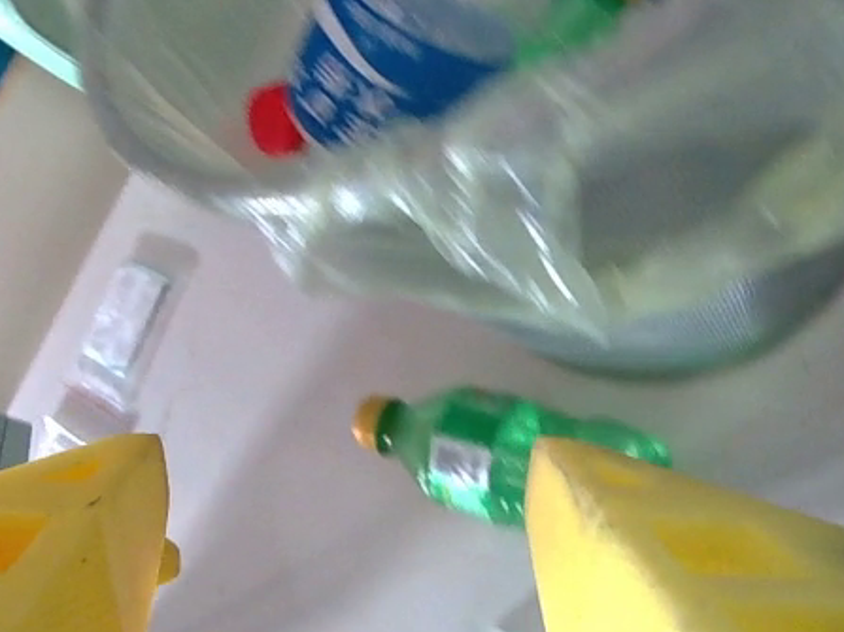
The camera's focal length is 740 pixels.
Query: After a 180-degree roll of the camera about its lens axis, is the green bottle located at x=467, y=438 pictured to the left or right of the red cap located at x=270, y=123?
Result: left
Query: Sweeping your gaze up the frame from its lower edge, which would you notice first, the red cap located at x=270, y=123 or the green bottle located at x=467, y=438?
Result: the green bottle
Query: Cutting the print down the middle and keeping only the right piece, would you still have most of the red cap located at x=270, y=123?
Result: no
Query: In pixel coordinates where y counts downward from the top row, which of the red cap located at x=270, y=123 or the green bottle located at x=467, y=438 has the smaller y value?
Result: the red cap
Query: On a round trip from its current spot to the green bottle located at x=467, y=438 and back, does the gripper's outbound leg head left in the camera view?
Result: no
